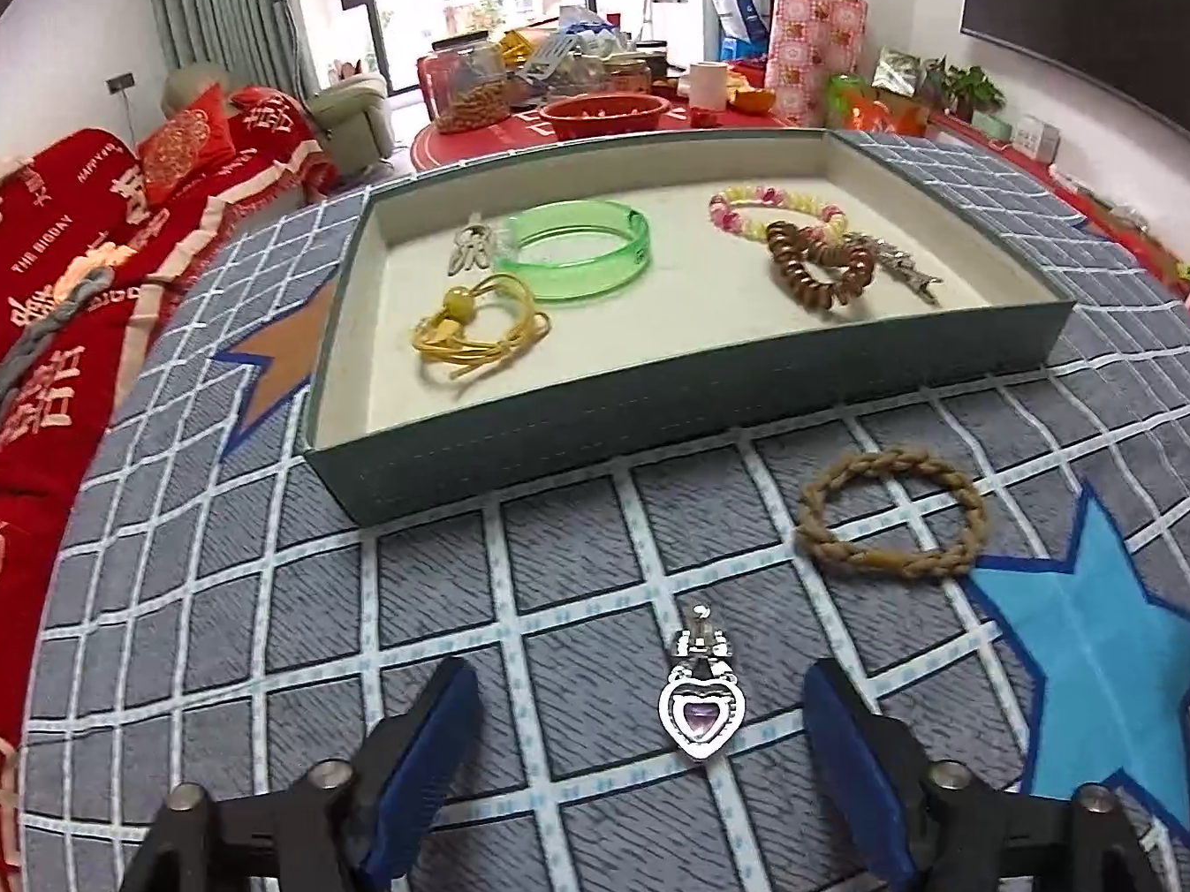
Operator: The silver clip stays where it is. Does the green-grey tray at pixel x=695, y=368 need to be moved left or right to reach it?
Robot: right
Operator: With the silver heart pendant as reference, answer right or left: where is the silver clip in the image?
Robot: right
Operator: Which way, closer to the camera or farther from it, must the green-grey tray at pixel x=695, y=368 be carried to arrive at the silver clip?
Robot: farther
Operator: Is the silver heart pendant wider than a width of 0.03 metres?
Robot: no
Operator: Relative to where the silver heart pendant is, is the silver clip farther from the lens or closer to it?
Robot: farther
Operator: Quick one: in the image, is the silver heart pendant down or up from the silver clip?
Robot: down
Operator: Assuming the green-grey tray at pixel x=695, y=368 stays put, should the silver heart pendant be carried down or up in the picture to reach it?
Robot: up
